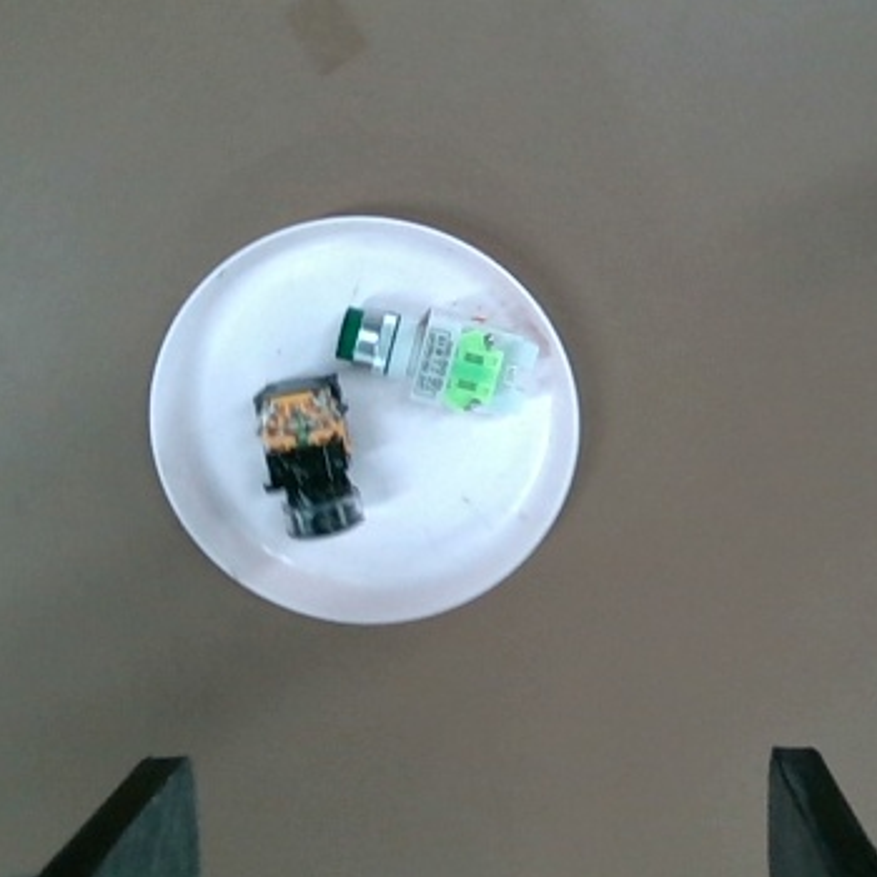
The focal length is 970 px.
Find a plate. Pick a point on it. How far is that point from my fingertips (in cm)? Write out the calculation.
Where the fingertips would meet: pixel (487, 774), depth ~ 16.4 cm
Plate: pixel (467, 489), depth ~ 45.3 cm
Ahead = object depth - fingertip depth = 45.3 - 16.4 = 28.9 cm
Right of the fingertips ~ -2.8 cm
Down from the fingertips ~ -2.4 cm
Total distance = sqrt(ahead**2 + right**2 + down**2) = sqrt(28.9**2 + (-2.8)**2 + (-2.4)**2) = 29.1 cm
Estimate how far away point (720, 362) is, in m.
0.45
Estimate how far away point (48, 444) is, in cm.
43.2
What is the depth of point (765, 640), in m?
0.49
